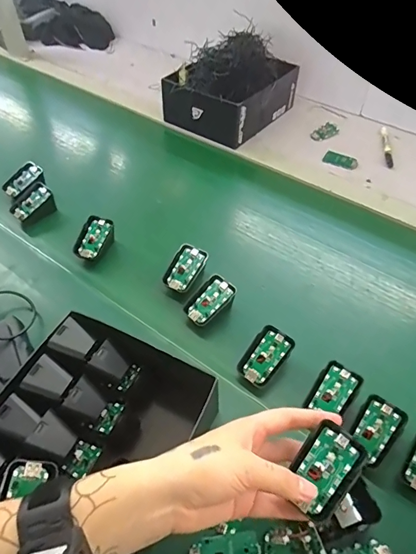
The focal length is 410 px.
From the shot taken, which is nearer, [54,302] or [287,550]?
[287,550]

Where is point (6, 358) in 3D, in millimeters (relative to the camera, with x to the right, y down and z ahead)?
(-239, 97, 487)

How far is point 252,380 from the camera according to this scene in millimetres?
479

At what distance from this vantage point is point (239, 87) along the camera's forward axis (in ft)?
2.553

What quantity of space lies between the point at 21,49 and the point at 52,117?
0.210 meters

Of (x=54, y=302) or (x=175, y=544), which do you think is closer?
(x=175, y=544)

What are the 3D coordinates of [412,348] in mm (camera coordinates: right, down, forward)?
(258, 90, 517)

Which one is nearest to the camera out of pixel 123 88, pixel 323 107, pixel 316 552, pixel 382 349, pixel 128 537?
pixel 128 537

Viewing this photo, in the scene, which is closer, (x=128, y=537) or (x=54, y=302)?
(x=128, y=537)

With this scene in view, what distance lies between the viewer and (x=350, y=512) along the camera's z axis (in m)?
0.378

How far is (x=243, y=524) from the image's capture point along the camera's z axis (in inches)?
15.37

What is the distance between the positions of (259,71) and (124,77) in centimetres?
47.4

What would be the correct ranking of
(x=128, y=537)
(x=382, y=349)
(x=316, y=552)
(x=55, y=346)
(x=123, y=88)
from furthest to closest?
(x=123, y=88) → (x=382, y=349) → (x=55, y=346) → (x=316, y=552) → (x=128, y=537)

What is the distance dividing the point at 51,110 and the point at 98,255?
85.2 centimetres

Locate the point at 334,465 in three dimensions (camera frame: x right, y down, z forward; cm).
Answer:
(10.0, 14.9, 32.3)

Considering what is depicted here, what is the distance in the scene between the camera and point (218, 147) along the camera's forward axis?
2.697ft

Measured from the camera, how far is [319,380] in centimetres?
46.0

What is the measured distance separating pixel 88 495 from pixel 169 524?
0.197 ft

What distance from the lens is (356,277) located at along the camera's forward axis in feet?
1.966

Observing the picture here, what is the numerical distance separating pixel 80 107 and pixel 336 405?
121.8cm

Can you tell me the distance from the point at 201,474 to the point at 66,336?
0.224 metres

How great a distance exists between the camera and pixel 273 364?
480 mm

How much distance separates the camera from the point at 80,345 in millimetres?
433
